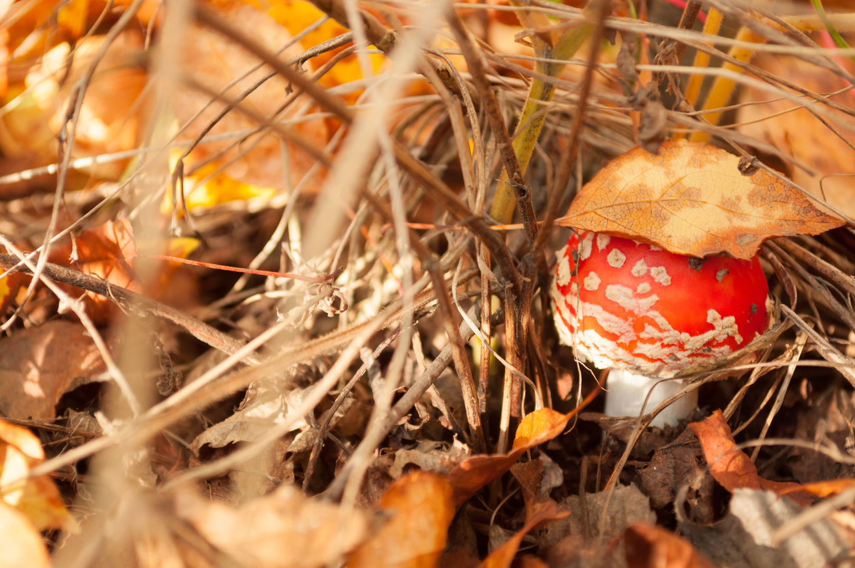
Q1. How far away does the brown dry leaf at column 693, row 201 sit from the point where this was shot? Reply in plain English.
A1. Somewhere near 7.1 inches.

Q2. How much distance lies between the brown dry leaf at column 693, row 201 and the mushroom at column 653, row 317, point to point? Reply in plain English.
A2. Looks like 1.2 inches.

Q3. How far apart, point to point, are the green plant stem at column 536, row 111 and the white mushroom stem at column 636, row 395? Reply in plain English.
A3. About 3.8 inches, straight-line.

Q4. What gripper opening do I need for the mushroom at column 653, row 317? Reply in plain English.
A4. Approximately 2.1 inches.

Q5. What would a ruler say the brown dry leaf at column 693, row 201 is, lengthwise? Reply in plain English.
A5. It's 2.4 inches long.

